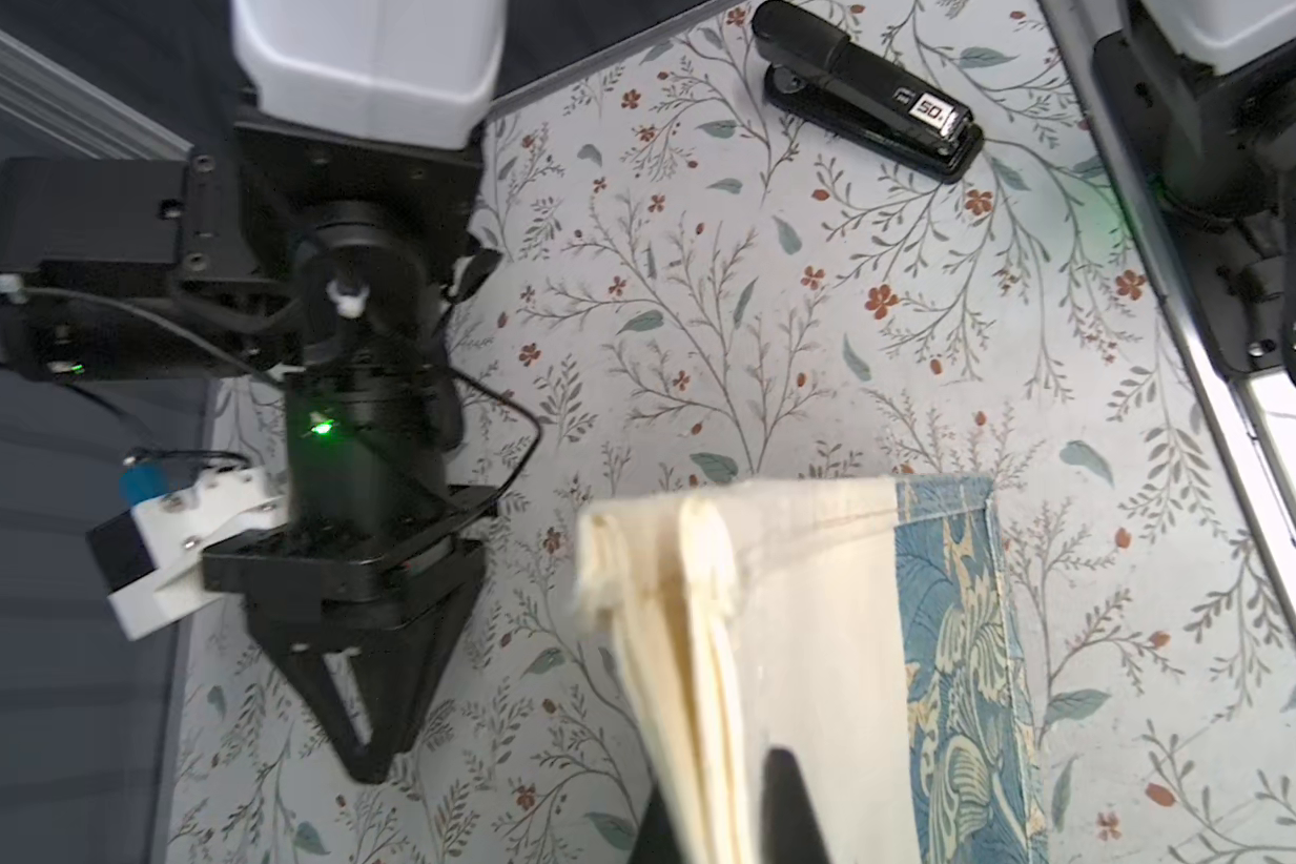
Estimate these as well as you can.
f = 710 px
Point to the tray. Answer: no tray in this image
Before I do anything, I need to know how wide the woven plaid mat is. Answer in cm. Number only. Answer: not in this picture
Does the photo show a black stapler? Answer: yes
